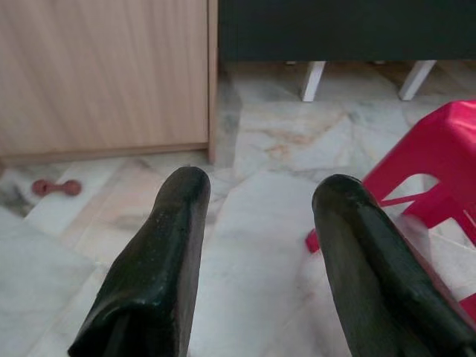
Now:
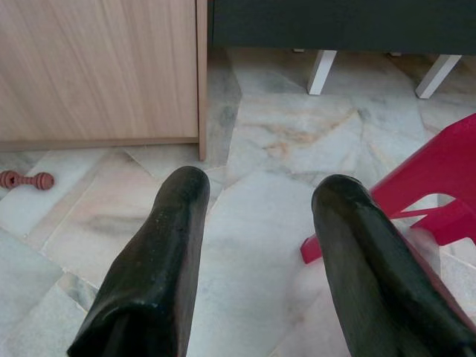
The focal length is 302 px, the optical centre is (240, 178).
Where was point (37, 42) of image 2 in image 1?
[76, 66]
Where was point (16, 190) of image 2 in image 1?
[48, 196]
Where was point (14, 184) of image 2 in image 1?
[46, 191]
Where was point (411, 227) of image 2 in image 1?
[402, 214]
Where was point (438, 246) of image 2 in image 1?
[427, 229]
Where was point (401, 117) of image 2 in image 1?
[387, 117]
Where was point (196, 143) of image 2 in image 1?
[205, 149]
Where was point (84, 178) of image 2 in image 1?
[107, 184]
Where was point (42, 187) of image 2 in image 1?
[71, 193]
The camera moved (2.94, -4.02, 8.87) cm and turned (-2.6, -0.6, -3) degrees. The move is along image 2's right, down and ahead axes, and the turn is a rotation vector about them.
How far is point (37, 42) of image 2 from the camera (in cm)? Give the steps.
Match in image 1: (76, 66)
Lens distortion: small
Corrected for the turn = (76, 66) rotated by (2.6, 0.6, 3) degrees = (84, 42)
Shift in x = 84 − 37 = 47 px
Pixels from centre = 84 − 240 = -156 px
Depth = (focal length × move right − pixels from centre × move ahead) / shift = (302 × 2.94 − (-156) × 8.87) / 47 = (887.88 − (-1383.72)) / 47 = 2271.6 / 47 = 48.3 cm
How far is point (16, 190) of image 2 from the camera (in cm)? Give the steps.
Match in image 1: (48, 196)
Lens distortion: small
Corrected for the turn = (48, 196) rotated by (2.6, 0.6, 3) degrees = (52, 172)
Shift in x = 52 − 16 = 36 px
Pixels from centre = 52 − 240 = -188 px
Depth = (focal length × move right − pixels from centre × move ahead) / shift = (302 × 2.94 − (-188) × 8.87) / 36 = (887.88 − (-1667.56)) / 36 = 2555.44 / 36 = 71.0 cm
